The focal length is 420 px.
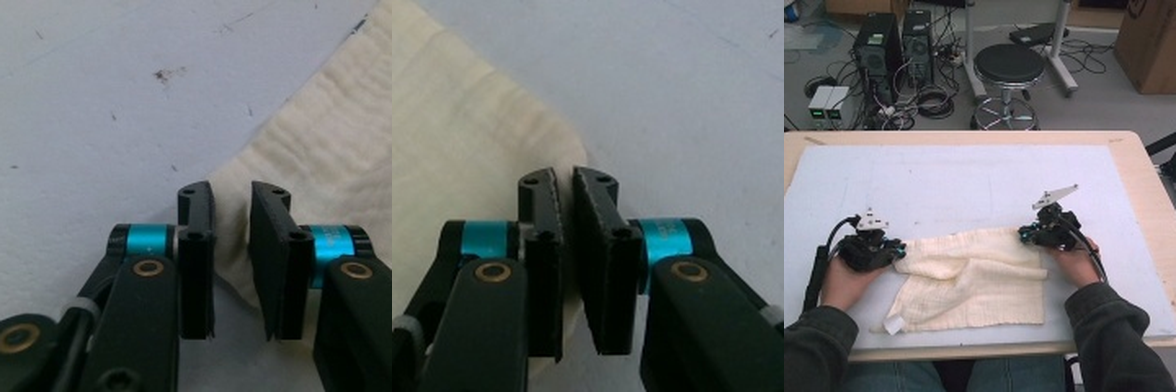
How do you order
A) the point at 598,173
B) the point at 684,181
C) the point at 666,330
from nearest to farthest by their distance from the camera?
the point at 666,330 < the point at 598,173 < the point at 684,181

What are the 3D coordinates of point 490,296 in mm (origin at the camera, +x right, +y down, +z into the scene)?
(-15, 15, 62)

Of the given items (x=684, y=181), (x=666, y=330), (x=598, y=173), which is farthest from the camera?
(x=684, y=181)

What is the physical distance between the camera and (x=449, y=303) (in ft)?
0.20

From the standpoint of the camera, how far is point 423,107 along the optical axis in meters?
0.11

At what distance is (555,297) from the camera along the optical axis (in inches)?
2.98

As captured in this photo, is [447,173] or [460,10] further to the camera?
[460,10]

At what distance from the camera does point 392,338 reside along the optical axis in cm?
5.7

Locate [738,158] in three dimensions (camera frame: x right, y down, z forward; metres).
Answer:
(0.040, -0.010, 0.124)

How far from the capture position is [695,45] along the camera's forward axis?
0.454 ft

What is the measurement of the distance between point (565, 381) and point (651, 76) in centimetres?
8.9

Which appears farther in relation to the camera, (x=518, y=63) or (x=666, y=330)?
(x=518, y=63)

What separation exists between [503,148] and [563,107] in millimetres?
29

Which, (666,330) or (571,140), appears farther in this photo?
(571,140)

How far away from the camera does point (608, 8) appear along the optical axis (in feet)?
0.47

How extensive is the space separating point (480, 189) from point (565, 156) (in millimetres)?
22

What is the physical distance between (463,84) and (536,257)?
62mm

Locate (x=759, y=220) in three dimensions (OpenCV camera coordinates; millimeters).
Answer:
(43, 6, 117)

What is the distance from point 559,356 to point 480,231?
3.0cm

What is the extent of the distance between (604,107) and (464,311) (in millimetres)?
83

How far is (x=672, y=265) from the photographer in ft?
0.24

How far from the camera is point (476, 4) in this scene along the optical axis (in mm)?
139

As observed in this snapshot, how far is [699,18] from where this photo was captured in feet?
0.47
